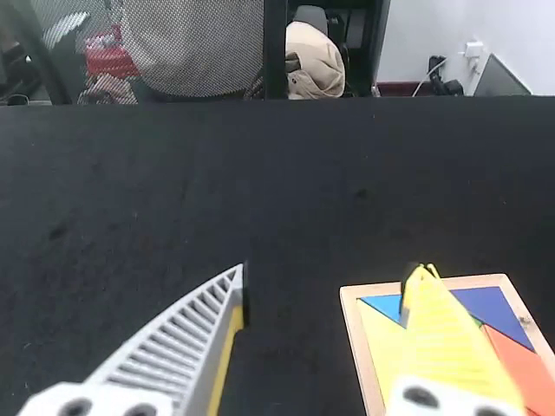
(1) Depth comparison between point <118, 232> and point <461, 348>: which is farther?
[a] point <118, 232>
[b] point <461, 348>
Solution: a
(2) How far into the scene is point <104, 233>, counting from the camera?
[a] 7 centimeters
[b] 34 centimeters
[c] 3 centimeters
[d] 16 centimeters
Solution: b
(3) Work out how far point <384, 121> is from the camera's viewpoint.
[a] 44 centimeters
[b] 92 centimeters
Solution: a
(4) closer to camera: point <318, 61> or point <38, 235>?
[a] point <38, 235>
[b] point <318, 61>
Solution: a
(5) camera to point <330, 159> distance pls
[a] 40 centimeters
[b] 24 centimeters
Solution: a
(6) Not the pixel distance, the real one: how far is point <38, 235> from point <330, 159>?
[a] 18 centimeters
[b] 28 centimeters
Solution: b
